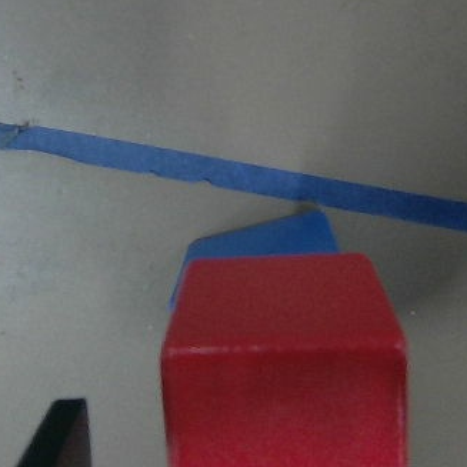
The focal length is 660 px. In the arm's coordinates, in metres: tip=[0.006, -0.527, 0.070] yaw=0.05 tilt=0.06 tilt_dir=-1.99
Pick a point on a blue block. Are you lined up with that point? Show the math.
Blue block: at (306, 233)
Spot straight below the gripper: (286, 409)
Error right in the picture ≈ 0.010 m
Error up in the picture ≈ 0.031 m
Picture right, in the arm's axes = (cos(yaw), sin(yaw)) = (cos(0.05), sin(0.05)) = (0.999, 0.050)
Picture up, in the arm's axes = (-sin(yaw), cos(yaw)) = (-0.050, 0.999)
Move = error right * picture right + error up * picture up = 0.010 * (0.999, 0.050) + 0.031 * (-0.050, 0.999) = (0.008, 0.031) m
Target = tip + move = (0.006, -0.527) + (0.008, 0.031) = (0.014, -0.496) m
Distance to move = sqrt(0.008^2 + 0.031^2) = 0.032 m
Lined up (within 0.02 m)? 0.032 >= 0.02, so no
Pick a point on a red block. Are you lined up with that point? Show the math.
Red block: at (283, 354)
Spot straight below the gripper: (286, 409)
Error right in the picture ≈ -0.002 m
Error up in the picture ≈ 0.027 m
Picture right, in the arm's axes = (cos(yaw), sin(yaw)) = (cos(0.05), sin(0.05)) = (0.999, 0.050)
Picture up, in the arm's axes = (-sin(yaw), cos(yaw)) = (-0.050, 0.999)
Move = error right * picture right + error up * picture up = -0.002 * (0.999, 0.050) + 0.027 * (-0.050, 0.999) = (-0.003, 0.027) m
Target = tip + move = (0.006, -0.527) + (-0.003, 0.027) = (0.003, -0.500) m
Distance to move = sqrt((-0.003)^2 + 0.027^2) = 0.027 m
Lined up (within 0.02 m)? 0.027 >= 0.02, so no
